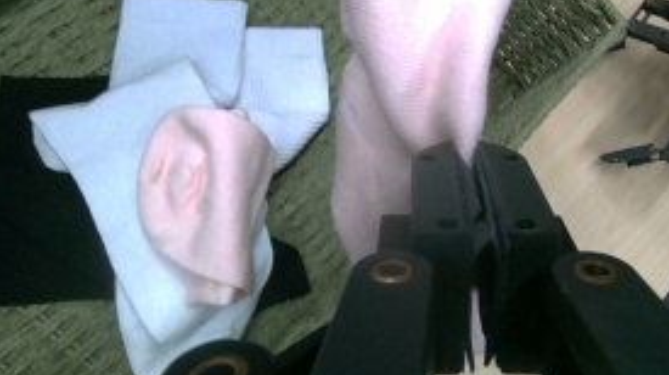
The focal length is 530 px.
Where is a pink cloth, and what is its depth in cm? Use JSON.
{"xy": [207, 161], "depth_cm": 25.9}
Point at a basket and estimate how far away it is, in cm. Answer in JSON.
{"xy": [13, 373], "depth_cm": 26.3}
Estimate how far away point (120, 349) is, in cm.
28.0
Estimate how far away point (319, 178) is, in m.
0.335
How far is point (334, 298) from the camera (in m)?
0.321
